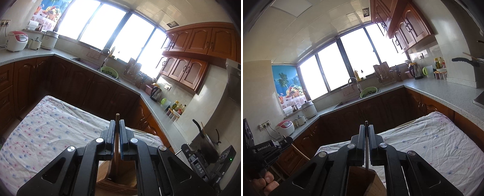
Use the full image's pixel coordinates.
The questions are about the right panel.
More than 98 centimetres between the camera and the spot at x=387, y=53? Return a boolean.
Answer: true
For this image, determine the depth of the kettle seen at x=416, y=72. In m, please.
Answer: 1.159 metres from the camera.
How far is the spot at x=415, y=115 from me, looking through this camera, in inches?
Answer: About 41.9 inches from the camera.
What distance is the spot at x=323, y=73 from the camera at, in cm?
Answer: About 199.2 centimetres from the camera.
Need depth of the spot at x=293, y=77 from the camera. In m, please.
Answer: Looks like 1.767 metres.
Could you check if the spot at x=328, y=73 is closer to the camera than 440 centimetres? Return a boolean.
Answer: true
